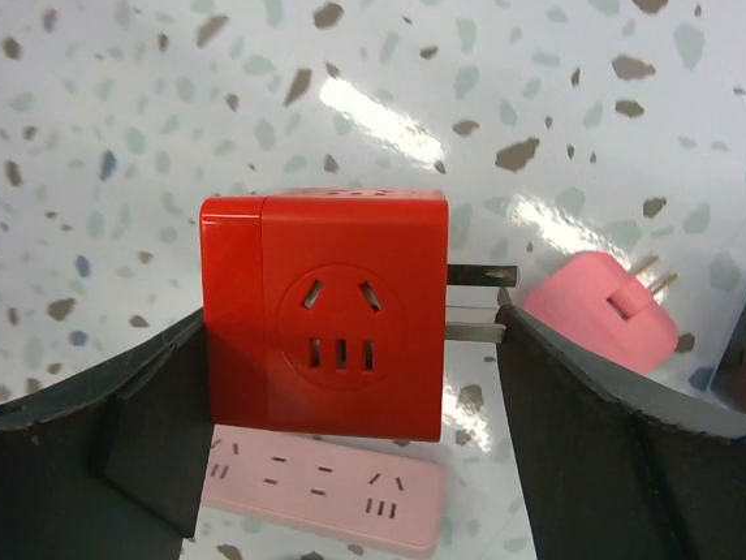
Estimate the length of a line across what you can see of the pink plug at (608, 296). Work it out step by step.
True size ~ 6.3 cm
Endpoints: (556, 272), (676, 329)
Size in pixels = sqrt((676 - 556)**2 + (329 - 272)**2) = 133 px
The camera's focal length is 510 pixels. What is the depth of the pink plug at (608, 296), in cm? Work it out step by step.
Distance = focal length * true size / size in pixels = 510 * 6.3 / 133 = 24.2 cm
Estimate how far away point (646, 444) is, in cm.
6.5
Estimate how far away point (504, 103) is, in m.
0.280
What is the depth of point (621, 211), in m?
0.265
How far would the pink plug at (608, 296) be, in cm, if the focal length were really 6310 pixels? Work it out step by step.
Distance = focal length * true size / size in pixels = 6310 * 6.3 / 133 = 298.9 cm
